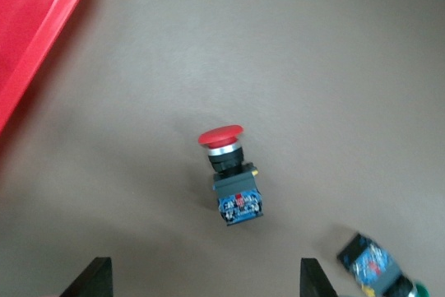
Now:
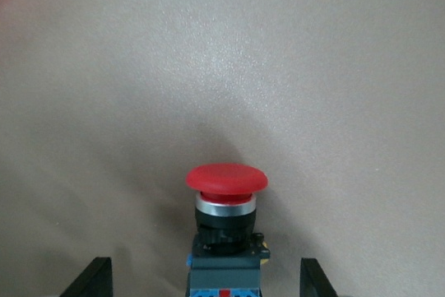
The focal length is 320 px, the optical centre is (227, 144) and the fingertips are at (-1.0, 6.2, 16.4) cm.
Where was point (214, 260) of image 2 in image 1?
[227, 179]
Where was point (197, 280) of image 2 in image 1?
[221, 193]
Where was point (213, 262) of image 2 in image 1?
[227, 180]
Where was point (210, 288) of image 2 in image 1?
[230, 195]
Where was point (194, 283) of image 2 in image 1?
[220, 195]
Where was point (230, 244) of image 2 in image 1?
[233, 168]
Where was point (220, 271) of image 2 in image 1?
[232, 184]
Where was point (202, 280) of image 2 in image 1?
[224, 192]
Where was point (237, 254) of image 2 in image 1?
[238, 173]
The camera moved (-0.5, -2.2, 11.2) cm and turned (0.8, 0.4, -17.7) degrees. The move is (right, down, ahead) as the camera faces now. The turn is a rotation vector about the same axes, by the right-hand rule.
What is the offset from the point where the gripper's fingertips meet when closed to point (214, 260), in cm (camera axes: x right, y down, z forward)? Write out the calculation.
Match in image 1: (227, 179)
Lens distortion: small
With the camera's turn undone = (227, 179) rotated by (-0.8, -0.4, 17.7) degrees = (213, 181)
Parallax in y = 181 - 260 = -79 px
Pixels from centre = 181 - 144 = 37 px
Depth = (focal length * move down - pixels from centre * move ahead) / parallax = (320 * (-2.2) - 37 * 11.2) / (-79) = (-704 - 414.4) / (-79) = -1118.4 / (-79) = 14.2 cm
Right of the camera = (x - centre x) * depth / focal length = (214 - 227) * 14.2 / 320 = -0.6 cm
Down from the camera = (y - centre y) * depth / focal length = (260 - 144) * 14.2 / 320 = 5.1 cm
From the fingertips = (right, down, depth) - fingertips = (-0.6, 5.1, 14.2) - (-1.0, 6.2, 16.4) = (0.4, -1.1, -2.2) cm
Between the fingers? maybe
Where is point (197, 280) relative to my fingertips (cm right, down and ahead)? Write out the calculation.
Match in image 1: (221, 193)
Lens distortion: small
With the camera's turn undone = (221, 193) rotated by (-0.8, -0.4, 17.7) degrees = (203, 193)
Parallax in y = 193 - 280 = -87 px
Pixels from centre = 193 - 144 = 49 px
Depth = (focal length * move down - pixels from centre * move ahead) / parallax = (320 * (-2.2) - 49 * 11.2) / (-87) = (-704 - 548.8) / (-87) = -1252.8 / (-87) = 14.4 cm
Right of the camera = (x - centre x) * depth / focal length = (197 - 227) * 14.4 / 320 = -1.4 cm
Down from the camera = (y - centre y) * depth / focal length = (280 - 144) * 14.4 / 320 = 6.1 cm
From the fingertips = (right, down, depth) - fingertips = (-1.4, 6.1, 14.4) - (-1.0, 6.2, 16.4) = (-0.4, -0.1, -2.0) cm
Between the fingers? yes
